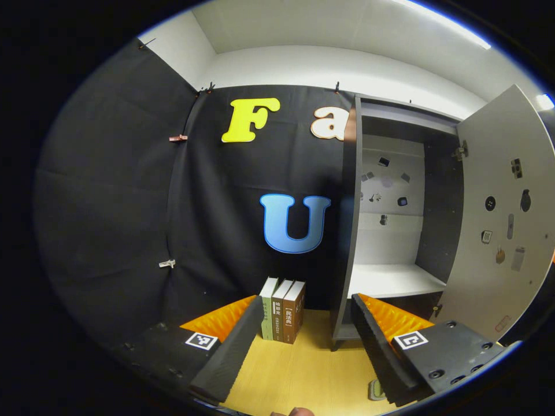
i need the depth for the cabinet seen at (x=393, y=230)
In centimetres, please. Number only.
65.7

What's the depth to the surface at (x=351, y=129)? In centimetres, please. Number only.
51.7

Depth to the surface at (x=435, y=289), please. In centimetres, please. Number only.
36.5

